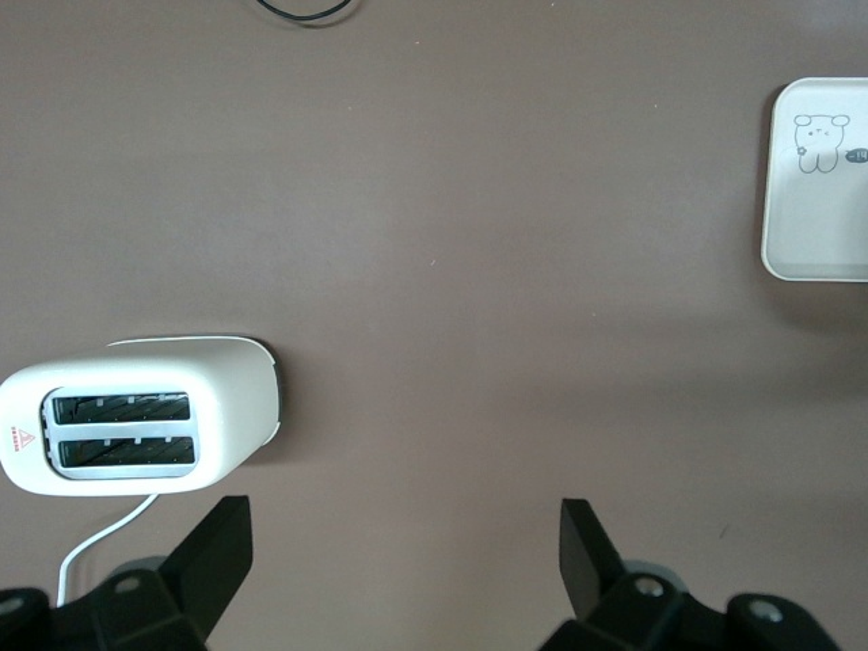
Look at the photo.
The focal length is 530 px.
the toaster left or right of hand: Left.
depth reading for the toaster: 50 cm.
